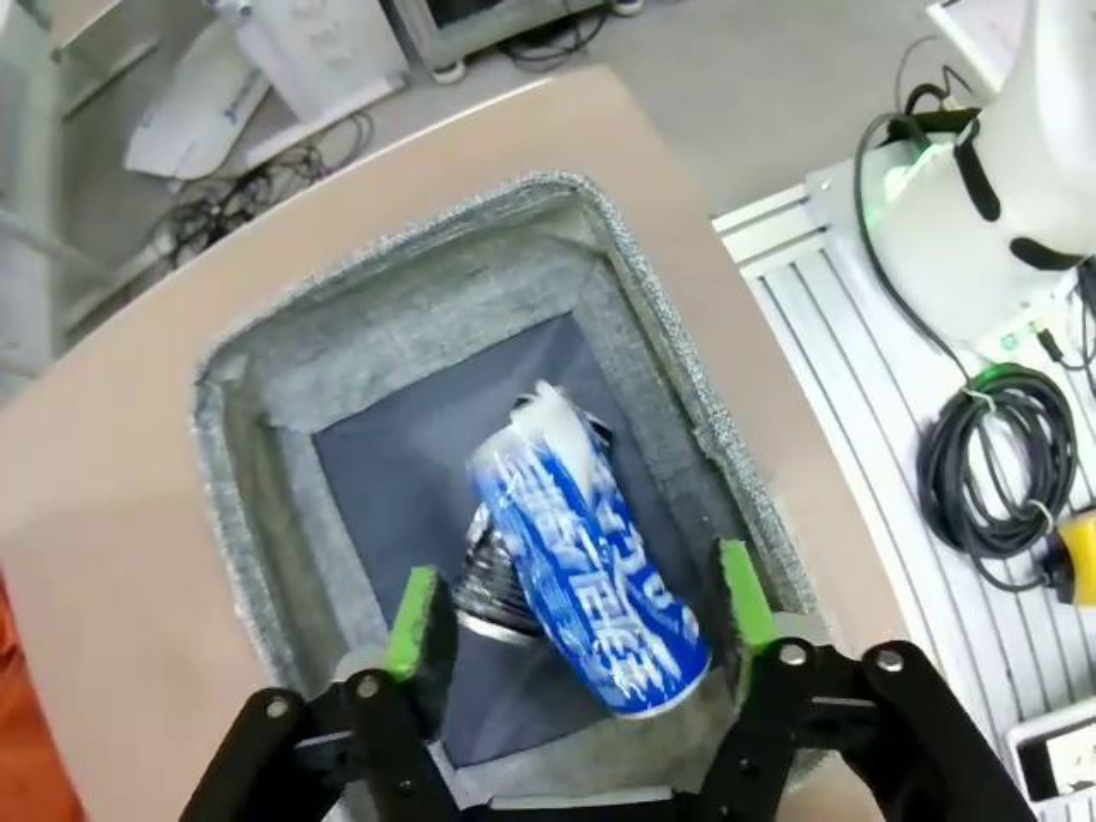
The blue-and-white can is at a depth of 0.24 m.
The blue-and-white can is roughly 0.05 m across.
